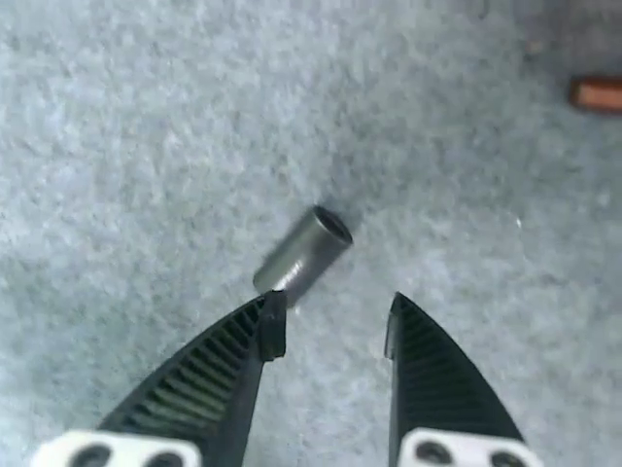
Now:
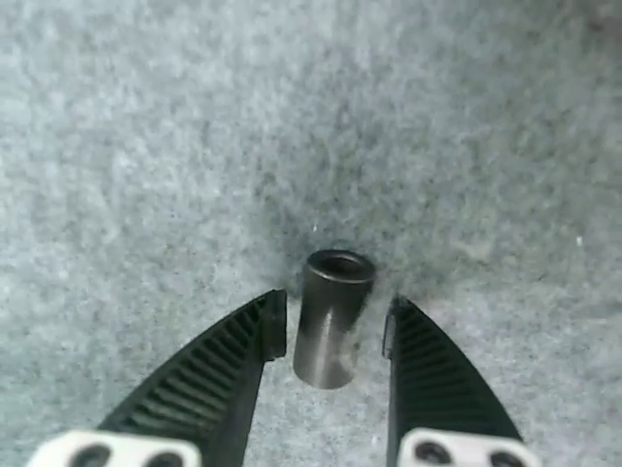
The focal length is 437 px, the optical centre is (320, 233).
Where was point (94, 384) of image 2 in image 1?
[128, 326]
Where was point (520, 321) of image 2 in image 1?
[475, 289]
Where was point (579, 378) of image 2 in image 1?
[524, 343]
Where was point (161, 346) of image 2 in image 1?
[186, 295]
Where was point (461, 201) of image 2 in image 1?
[428, 186]
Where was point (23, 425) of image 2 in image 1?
[61, 361]
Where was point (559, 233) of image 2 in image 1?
[504, 217]
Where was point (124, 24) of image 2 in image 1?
[185, 39]
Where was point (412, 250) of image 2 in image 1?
[390, 224]
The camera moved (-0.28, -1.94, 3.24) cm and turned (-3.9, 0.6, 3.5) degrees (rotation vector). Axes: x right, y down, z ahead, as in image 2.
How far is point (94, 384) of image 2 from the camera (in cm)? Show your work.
Match in image 1: (128, 326)
Lens distortion: small
With the camera's turn undone = (128, 326) rotated by (3.9, -0.6, -3.5) degrees = (130, 307)
Disparity in y = 307 - 384 = -77 px
Pixels from centre = 307 - 233 = 74 px
Depth = (focal length * move down - pixels from centre * move ahead) / disparity = (437 * (-1.94) - 74 * 3.24) / (-77) = (-847.78 - 239.76) / (-77) = -1087.54 / (-77) = 14.1 cm
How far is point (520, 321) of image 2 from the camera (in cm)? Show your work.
Match in image 1: (475, 289)
Lens distortion: small
With the camera's turn undone = (475, 289) rotated by (3.9, -0.6, -3.5) degrees = (471, 250)
Disparity in y = 250 - 321 = -71 px
Pixels from centre = 250 - 233 = 17 px
Depth = (focal length * move down - pixels from centre * move ahead) / disparity = (437 * (-1.94) - 17 * 3.24) / (-71) = (-847.78 - 55.08) / (-71) = -902.86 / (-71) = 12.7 cm
